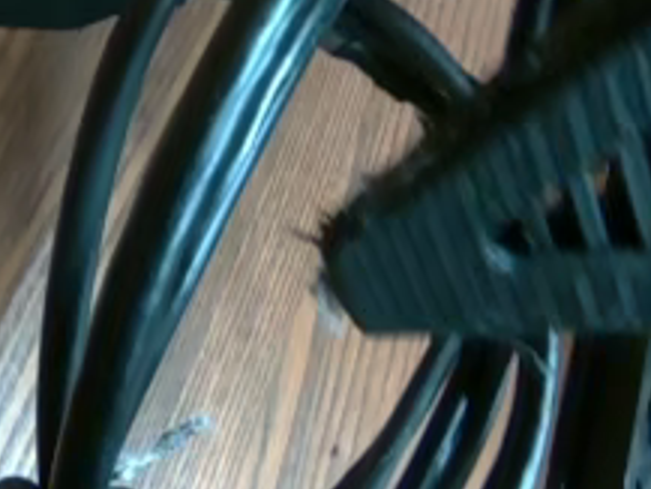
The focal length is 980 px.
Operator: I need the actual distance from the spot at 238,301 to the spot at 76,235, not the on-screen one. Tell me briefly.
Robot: The distance separating the spot at 238,301 and the spot at 76,235 is roughly 155 millimeters.
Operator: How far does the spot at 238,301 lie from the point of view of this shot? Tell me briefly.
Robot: The range from the camera to the spot at 238,301 is 235 millimeters.
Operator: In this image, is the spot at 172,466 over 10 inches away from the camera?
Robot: No
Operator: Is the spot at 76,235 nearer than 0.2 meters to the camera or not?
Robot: Yes
